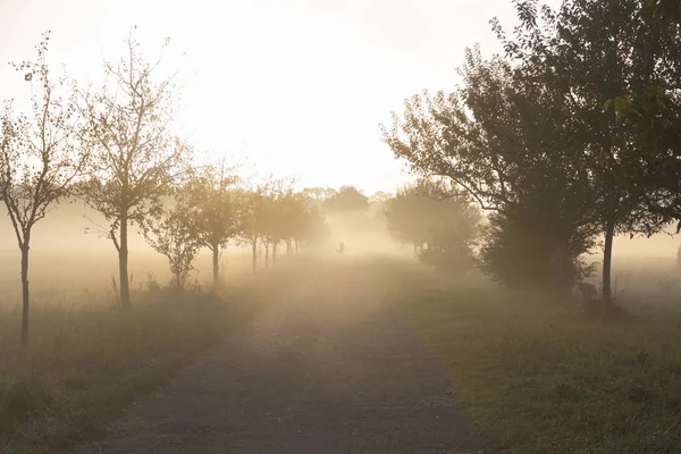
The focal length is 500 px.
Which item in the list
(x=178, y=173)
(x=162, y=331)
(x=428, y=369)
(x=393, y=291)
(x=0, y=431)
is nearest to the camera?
(x=0, y=431)

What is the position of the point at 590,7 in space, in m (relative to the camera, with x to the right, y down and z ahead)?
(7.93, -6.96, 15.98)

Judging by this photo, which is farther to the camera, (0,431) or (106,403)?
(106,403)

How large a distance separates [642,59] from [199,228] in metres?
20.5

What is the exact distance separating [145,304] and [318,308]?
26.5 ft

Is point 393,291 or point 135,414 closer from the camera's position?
point 135,414

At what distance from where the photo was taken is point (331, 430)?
8812mm

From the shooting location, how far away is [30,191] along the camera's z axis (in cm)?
1355

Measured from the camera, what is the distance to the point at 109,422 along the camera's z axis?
904 cm

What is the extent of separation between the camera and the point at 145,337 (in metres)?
14.9

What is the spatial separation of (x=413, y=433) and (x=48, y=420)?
6.26 m

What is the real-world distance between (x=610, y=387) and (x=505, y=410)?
2219 mm

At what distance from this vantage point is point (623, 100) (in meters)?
5.04

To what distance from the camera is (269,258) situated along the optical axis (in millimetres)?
67875

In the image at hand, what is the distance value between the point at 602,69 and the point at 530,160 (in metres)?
6.87

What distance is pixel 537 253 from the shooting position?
26.6m

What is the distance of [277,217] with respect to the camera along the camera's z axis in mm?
47469

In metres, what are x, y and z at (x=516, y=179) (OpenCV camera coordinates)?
(8.05, -2.15, 23.00)

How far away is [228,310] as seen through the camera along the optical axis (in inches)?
834

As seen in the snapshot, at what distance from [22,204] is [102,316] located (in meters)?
4.93

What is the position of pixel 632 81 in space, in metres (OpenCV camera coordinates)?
(7.67, -3.83, 13.23)

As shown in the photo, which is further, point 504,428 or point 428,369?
point 428,369

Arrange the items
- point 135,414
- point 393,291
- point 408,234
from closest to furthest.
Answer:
point 135,414, point 393,291, point 408,234
